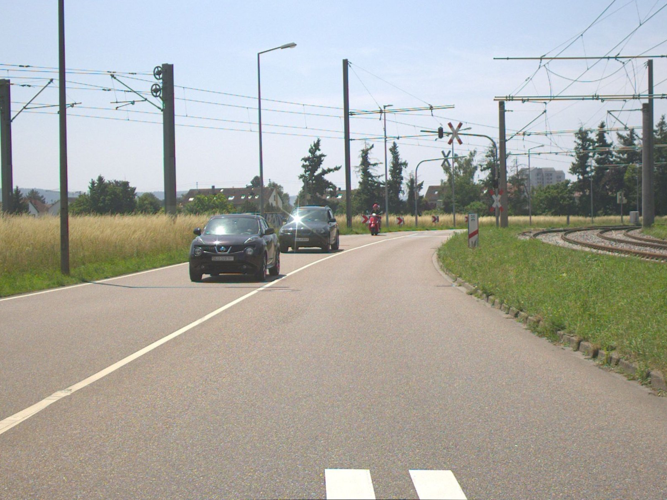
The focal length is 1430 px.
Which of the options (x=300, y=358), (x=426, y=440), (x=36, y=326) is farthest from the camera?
(x=36, y=326)

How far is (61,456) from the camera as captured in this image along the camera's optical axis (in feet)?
31.0

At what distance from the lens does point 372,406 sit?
1196 centimetres

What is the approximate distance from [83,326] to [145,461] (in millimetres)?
11314

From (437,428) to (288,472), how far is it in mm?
2188

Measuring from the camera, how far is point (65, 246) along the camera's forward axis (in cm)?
3720

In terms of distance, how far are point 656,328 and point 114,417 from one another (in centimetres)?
683

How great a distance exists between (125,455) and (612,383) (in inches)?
236

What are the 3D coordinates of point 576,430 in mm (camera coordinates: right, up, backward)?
(1828, -1352, -10730)

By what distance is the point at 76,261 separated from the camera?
34707mm

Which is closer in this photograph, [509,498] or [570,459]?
[509,498]

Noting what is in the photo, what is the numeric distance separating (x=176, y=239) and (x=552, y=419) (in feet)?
126

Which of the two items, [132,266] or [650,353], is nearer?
[650,353]

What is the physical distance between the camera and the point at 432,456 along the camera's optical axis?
956 cm

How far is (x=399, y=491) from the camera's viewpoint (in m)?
8.15

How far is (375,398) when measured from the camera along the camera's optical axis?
12546mm

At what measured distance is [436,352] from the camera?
16715mm

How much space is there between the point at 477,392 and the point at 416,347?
4340 millimetres

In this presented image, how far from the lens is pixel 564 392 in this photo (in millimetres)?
13011

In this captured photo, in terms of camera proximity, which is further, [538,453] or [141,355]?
[141,355]

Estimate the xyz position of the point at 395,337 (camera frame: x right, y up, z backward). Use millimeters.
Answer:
(806, -1135, -18646)

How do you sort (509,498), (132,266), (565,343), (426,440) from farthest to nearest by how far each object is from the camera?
(132,266) > (565,343) > (426,440) > (509,498)

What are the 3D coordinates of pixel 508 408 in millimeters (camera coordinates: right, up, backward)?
(1471, -1323, -11969)
